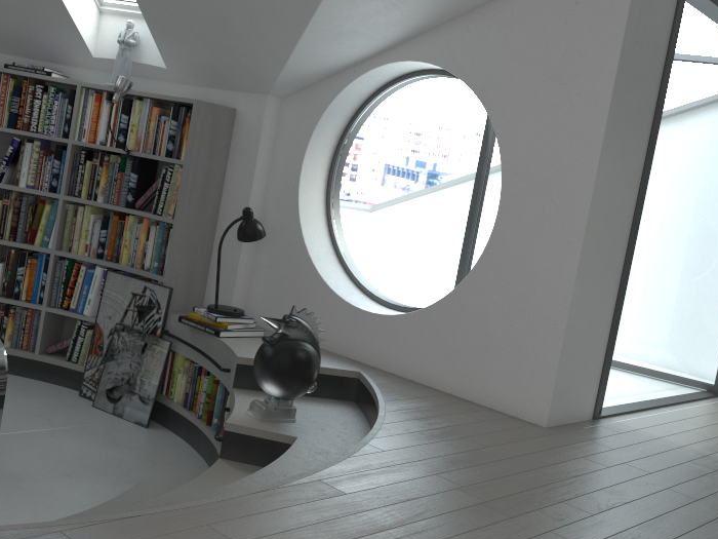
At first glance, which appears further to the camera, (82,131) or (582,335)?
(82,131)

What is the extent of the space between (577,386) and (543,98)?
150 cm

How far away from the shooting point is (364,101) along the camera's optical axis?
574cm

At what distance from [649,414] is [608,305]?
94 cm

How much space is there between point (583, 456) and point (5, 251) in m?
4.33

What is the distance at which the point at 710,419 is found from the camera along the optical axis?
5.58m

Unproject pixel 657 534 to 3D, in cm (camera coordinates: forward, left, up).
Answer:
(327, -106, -93)

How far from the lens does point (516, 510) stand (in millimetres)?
3231

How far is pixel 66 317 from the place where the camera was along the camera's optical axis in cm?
648

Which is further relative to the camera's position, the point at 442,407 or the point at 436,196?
the point at 436,196

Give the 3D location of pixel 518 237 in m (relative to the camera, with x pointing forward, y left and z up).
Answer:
(4.70, -0.82, 0.16)

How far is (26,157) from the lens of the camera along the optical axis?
614cm

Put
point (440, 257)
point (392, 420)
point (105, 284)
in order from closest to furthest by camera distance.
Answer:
1. point (392, 420)
2. point (105, 284)
3. point (440, 257)

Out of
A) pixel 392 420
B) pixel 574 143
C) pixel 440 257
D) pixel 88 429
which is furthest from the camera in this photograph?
pixel 440 257

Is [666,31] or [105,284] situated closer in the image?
[666,31]

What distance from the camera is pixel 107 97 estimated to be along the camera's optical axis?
19.9 feet

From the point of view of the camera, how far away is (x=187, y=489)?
149 inches

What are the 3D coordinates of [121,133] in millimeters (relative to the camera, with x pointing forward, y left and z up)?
(5988, 1579, 900)

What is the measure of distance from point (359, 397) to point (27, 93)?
3.12m

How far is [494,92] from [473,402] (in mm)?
1644

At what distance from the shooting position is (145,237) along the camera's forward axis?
19.6 feet

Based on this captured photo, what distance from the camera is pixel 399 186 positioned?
35.6 metres

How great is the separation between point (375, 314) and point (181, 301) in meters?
1.40
